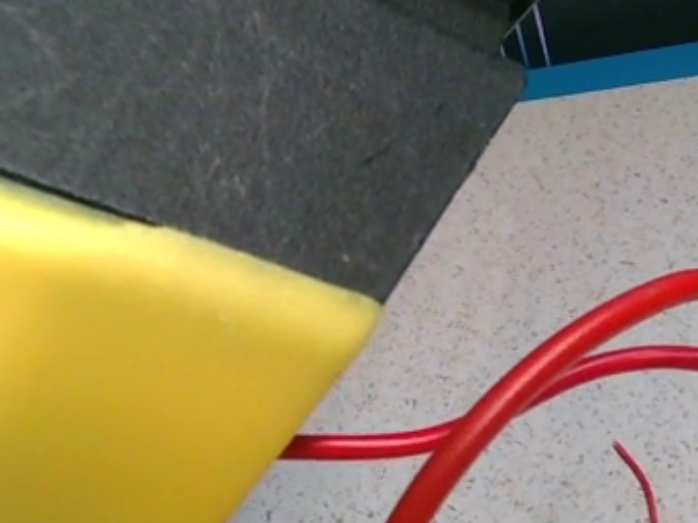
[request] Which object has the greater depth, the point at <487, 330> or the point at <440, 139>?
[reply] The point at <487, 330>
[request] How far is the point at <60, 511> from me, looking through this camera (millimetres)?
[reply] 57 mm
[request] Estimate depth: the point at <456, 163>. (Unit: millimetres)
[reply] 64 mm
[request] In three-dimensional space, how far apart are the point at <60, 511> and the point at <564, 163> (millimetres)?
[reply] 546 mm
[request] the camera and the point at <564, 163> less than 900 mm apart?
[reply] Yep
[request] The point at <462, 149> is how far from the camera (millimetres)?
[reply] 65 mm
